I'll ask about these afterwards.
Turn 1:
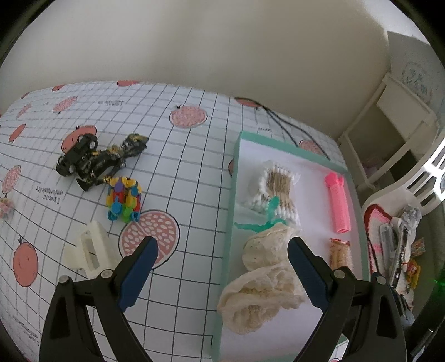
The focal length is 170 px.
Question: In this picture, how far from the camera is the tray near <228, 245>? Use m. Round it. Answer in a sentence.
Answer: The tray near <228, 245> sits about 0.17 metres away.

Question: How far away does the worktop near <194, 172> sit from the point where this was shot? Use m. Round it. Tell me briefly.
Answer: 0.22 metres or so.

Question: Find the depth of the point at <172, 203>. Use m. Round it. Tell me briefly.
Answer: Close to 0.19 metres.

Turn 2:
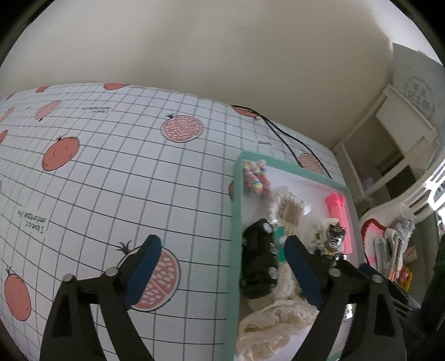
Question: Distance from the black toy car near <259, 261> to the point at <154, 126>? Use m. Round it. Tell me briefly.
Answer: Best guess: 0.23 metres.

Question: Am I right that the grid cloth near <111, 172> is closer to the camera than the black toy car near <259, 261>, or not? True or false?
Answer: False

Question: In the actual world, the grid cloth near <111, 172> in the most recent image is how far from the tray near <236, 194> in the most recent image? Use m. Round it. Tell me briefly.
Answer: Straight line: 0.15 metres.

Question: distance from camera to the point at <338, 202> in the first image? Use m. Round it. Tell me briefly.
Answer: Roughly 0.23 metres from the viewpoint.

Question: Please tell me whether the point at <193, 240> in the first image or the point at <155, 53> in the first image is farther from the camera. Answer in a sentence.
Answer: The more distant is the point at <155, 53> in the first image.

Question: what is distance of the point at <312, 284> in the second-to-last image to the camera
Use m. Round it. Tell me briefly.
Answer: 0.07 metres or so.

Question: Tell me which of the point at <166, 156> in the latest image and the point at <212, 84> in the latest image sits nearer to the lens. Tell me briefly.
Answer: Looks like the point at <166, 156> in the latest image.

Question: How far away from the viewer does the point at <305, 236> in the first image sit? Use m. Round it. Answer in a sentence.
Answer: It's 0.20 metres away.

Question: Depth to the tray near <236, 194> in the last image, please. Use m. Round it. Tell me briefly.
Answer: Looks like 0.20 metres.

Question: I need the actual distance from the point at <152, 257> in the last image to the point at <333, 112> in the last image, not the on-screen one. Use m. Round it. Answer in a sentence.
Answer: They're about 0.53 metres apart.

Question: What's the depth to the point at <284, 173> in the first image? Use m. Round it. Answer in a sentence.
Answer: That's 0.21 metres.

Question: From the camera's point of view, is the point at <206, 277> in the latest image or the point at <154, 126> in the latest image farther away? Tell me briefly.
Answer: The point at <154, 126> in the latest image, I'd say.

